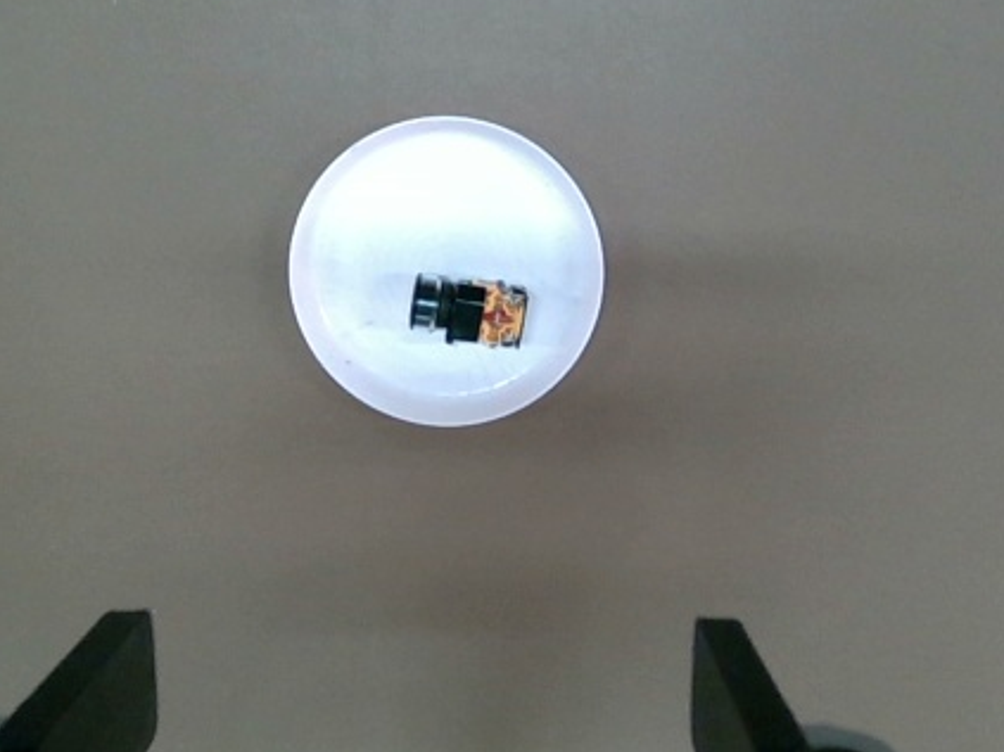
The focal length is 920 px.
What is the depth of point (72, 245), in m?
0.561
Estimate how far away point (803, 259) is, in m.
0.556
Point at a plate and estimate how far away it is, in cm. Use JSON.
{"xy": [447, 198], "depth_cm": 55.0}
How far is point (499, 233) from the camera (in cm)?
55.5
